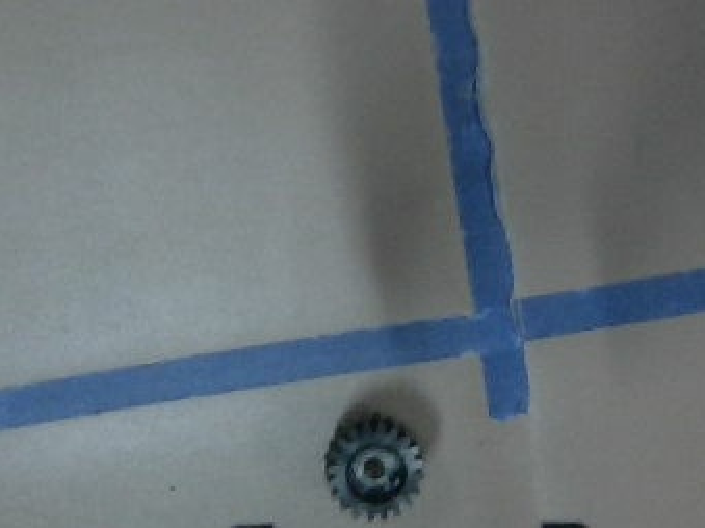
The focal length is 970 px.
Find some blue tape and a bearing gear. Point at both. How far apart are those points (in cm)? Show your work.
Blue tape: pixel (458, 50), depth: about 20.3 cm
Bearing gear: pixel (375, 456), depth: about 22.1 cm
Difference across the image: about 9.1 cm
Depth difference = 22.1 - 20.3 = 1.8 cm
Distance = sqrt(difference across the image^2 + depth difference^2) = sqrt(9.1^2 + 1.8^2) = 9.3 cm
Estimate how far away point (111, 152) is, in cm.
21.1
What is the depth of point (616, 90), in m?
0.204
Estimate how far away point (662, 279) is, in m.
0.213
